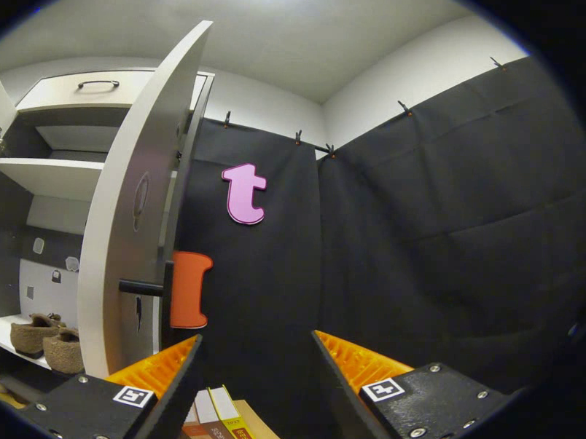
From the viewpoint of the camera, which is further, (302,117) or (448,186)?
(302,117)

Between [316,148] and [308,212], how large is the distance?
40.2 centimetres

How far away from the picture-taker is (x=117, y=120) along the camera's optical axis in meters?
0.360

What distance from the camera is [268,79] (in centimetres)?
170.6

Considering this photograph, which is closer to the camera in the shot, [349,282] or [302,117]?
[349,282]

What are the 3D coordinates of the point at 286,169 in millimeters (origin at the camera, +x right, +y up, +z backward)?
(-22, 239, -956)

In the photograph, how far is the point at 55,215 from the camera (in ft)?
1.383

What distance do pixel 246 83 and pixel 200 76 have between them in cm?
155.5

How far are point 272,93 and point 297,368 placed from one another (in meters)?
2.117

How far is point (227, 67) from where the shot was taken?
1536 millimetres

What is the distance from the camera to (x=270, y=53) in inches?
55.79

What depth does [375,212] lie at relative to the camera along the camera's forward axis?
0.824m

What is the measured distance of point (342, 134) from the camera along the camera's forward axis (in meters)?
1.577

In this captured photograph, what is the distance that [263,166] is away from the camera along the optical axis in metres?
0.910

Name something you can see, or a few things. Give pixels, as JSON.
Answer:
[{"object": "dark handle", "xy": [142, 287]}]

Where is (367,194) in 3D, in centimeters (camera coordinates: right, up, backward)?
(29.7, 11.0, -88.2)

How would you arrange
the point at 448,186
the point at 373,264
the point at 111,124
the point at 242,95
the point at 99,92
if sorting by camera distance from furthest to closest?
the point at 242,95
the point at 373,264
the point at 448,186
the point at 111,124
the point at 99,92

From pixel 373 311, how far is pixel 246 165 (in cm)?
75.3
